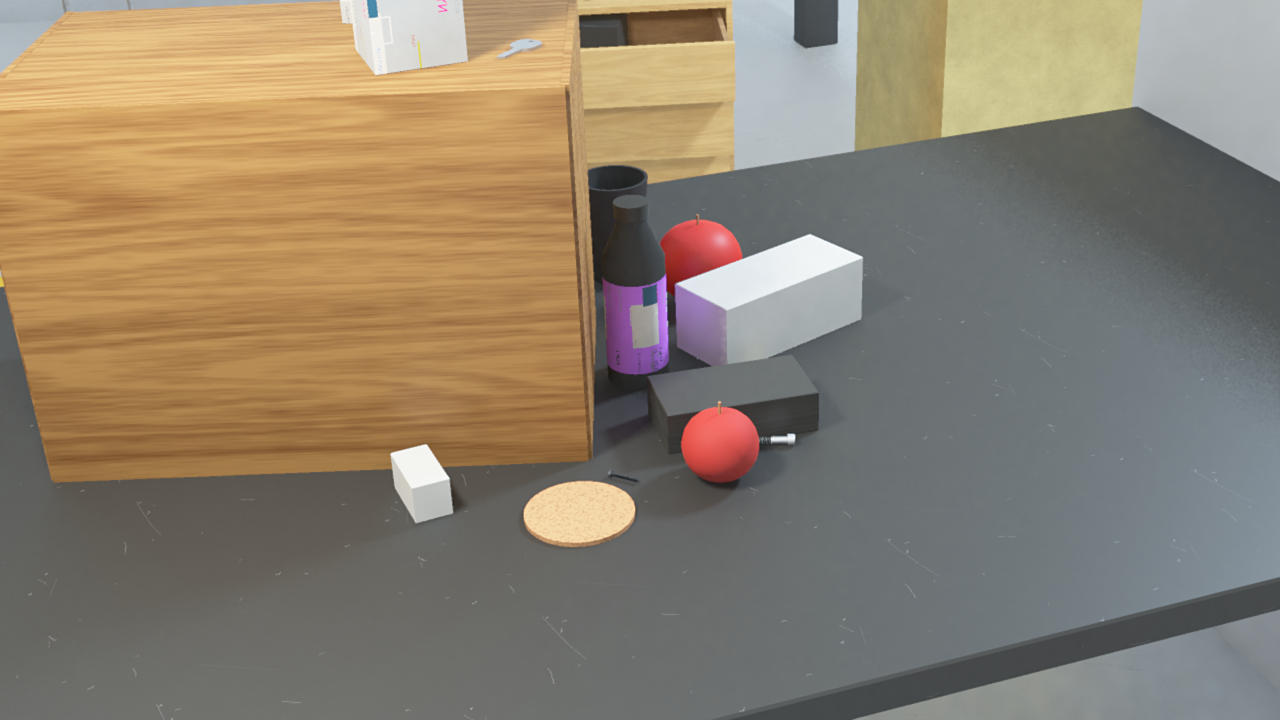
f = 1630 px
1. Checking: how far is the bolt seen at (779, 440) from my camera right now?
About 1.33 meters.
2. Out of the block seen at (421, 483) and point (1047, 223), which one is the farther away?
Point (1047, 223).
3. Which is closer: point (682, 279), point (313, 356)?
Point (313, 356).
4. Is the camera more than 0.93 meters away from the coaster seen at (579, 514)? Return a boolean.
True
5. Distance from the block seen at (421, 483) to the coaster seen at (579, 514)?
About 0.12 meters.
